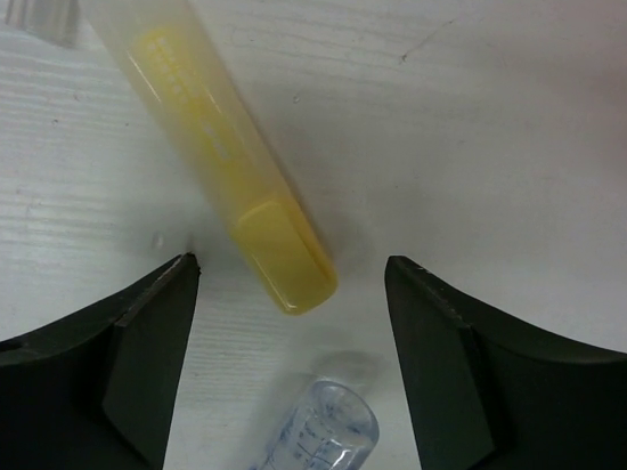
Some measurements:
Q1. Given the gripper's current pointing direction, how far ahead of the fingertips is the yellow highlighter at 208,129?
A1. The yellow highlighter at 208,129 is 0.020 m ahead.

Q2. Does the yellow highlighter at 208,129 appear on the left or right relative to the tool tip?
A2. Easy: left.

